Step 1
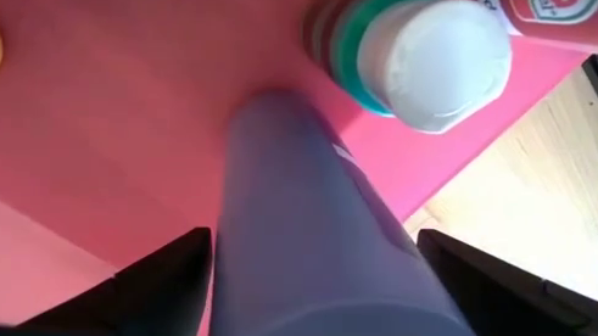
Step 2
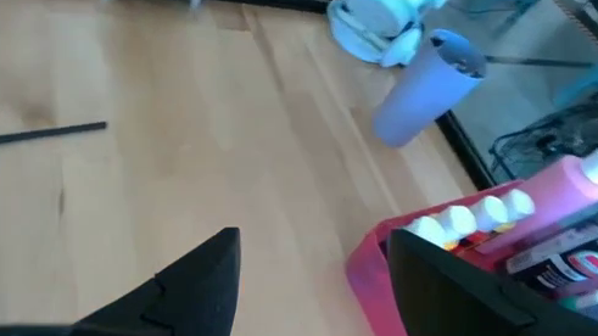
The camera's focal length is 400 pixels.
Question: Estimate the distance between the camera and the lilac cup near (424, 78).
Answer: roughly 432 mm

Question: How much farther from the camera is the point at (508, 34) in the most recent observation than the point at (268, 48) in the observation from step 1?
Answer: 3087 mm

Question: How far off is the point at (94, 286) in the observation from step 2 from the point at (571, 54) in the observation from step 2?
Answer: roughly 4278 mm

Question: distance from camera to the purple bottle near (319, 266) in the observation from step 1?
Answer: roughly 65 mm

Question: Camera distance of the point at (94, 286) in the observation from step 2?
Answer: roughly 281 mm

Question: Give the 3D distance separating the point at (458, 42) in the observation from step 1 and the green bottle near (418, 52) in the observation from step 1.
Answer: roughly 8 mm

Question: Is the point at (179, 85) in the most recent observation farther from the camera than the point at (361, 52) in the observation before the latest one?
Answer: yes

